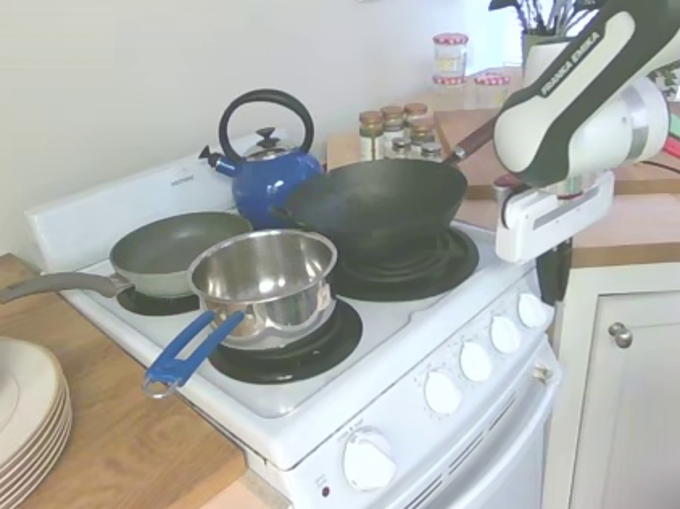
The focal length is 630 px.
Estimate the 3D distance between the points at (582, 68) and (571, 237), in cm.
33.3
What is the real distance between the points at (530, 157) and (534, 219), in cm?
15.9
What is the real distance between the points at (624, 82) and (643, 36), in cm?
4.7
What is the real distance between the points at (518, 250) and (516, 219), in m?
0.04
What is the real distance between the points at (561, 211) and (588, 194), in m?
0.06
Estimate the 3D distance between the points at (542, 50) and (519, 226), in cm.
20.0
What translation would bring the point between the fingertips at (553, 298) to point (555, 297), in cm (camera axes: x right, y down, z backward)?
-0.4, -0.5, 1.7
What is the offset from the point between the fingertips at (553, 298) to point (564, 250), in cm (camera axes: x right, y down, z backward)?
0.2, -6.8, 3.4
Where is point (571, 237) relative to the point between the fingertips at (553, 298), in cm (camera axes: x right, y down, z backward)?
1.1, -8.5, 3.2
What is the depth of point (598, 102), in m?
0.54
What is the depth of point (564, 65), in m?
0.56
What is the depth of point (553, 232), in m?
0.77
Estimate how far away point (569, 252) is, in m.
0.82
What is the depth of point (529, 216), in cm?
73.3
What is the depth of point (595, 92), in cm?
53.6
